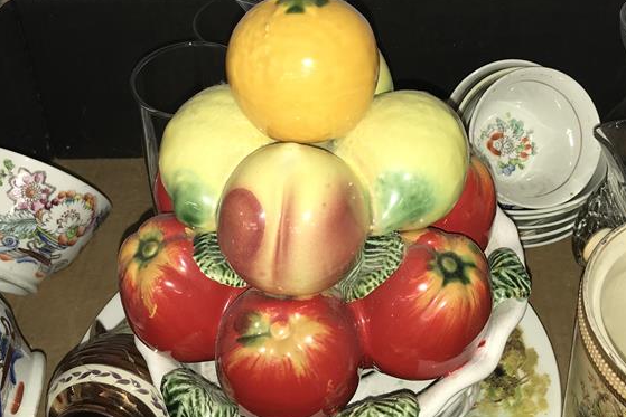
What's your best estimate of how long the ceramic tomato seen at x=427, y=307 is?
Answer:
approximately 7.3cm
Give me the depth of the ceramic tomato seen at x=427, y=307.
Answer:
approximately 61.7cm
